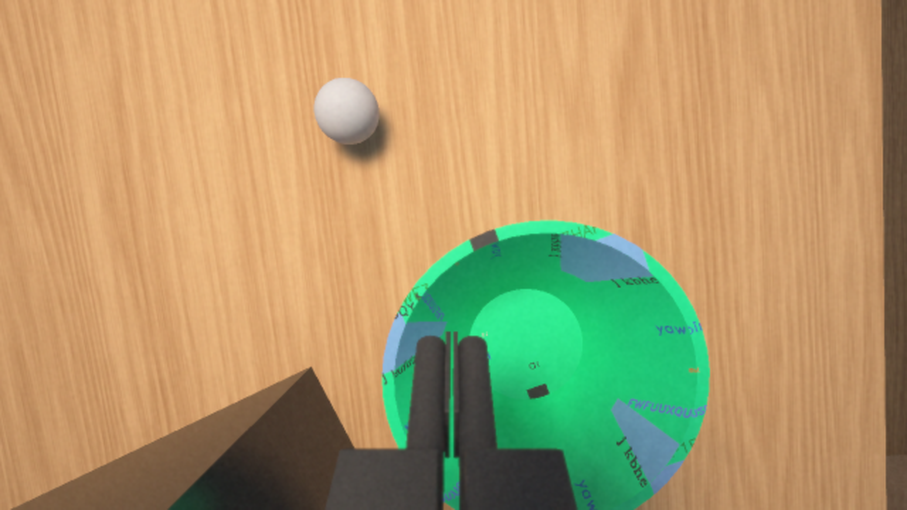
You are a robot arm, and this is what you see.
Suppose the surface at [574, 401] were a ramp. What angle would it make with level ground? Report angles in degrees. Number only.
58
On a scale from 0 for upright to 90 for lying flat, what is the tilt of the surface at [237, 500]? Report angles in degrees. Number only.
0
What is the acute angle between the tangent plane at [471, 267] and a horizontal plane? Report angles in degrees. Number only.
59
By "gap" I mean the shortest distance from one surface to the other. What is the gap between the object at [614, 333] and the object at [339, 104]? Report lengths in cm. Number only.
7
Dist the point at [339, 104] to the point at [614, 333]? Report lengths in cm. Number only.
15
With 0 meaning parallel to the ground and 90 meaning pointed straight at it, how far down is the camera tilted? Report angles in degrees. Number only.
84
